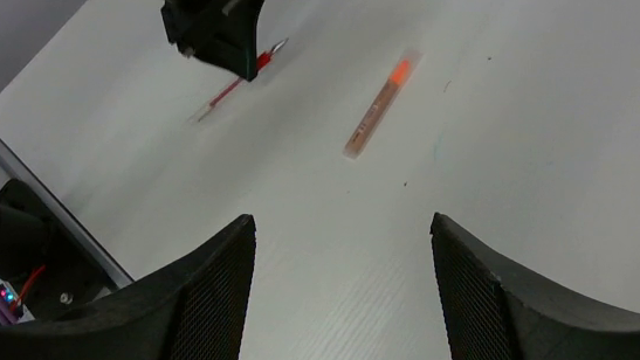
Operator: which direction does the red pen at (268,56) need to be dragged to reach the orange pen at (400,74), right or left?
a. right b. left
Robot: a
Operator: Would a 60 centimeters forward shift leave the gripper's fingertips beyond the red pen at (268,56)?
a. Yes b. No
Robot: a
